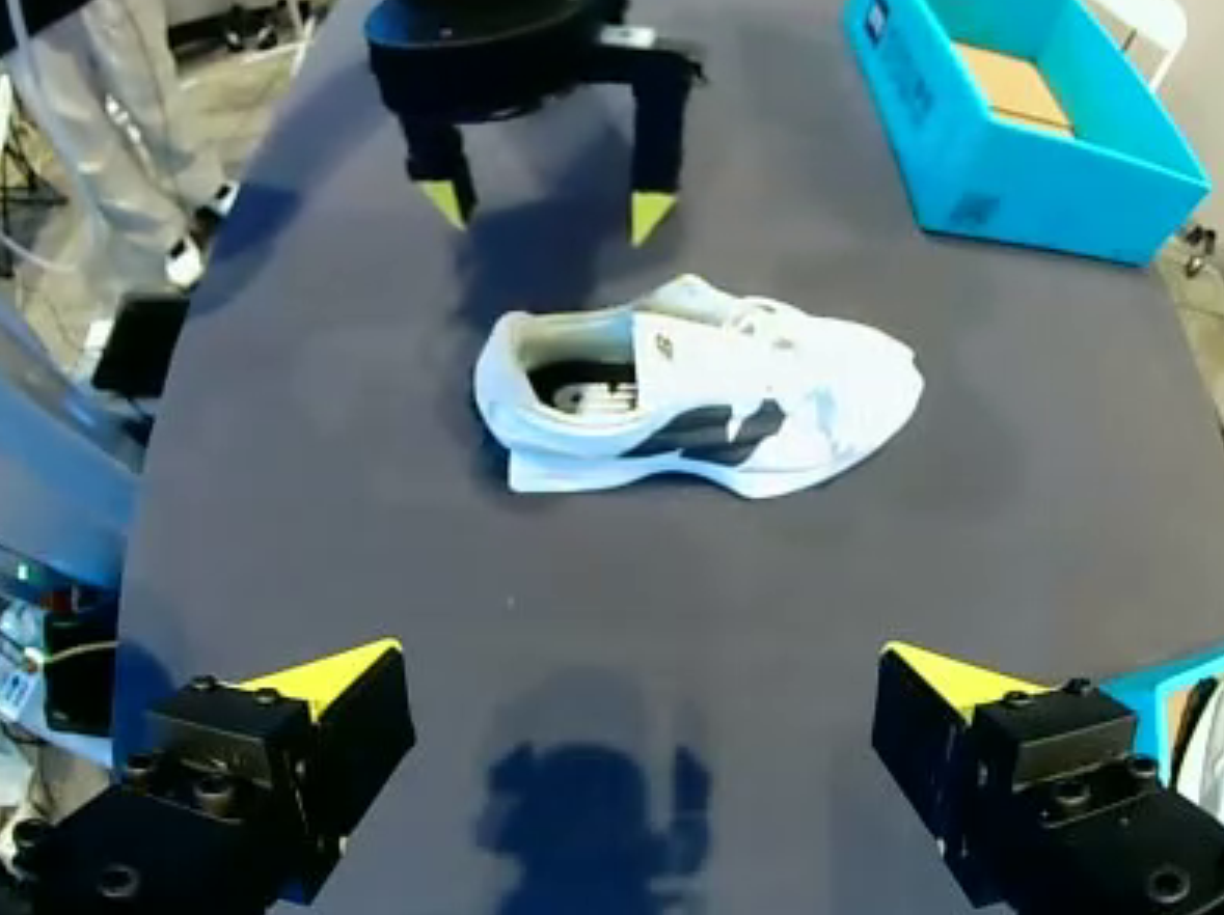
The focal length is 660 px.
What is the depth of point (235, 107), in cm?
164.5
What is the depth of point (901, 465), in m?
0.445
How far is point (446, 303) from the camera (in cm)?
47.7
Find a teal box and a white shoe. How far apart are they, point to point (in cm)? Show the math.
Teal box: at (1110, 188), depth ≈ 46.0 cm
White shoe: at (749, 396), depth ≈ 36.2 cm
Gap in the image plane ≈ 41.4 cm
Depth gap = 46.0 - 36.2 = 9.8 cm
Distance = √(gap in the image plane² + depth gap²) = √(41.4² + 9.8²) = 42.5 cm
